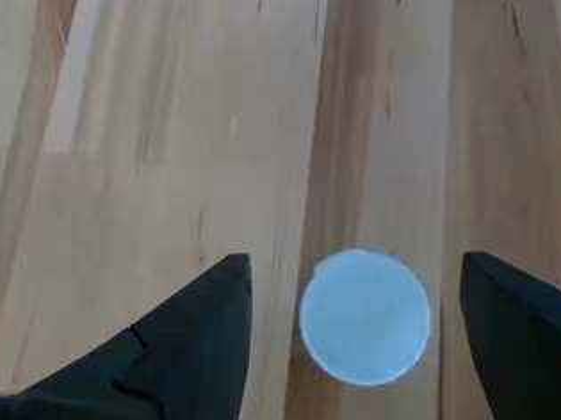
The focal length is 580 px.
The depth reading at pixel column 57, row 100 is 0.194 meters.
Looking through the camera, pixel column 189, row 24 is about 0.199 meters away.
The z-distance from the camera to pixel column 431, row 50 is 0.194 meters.
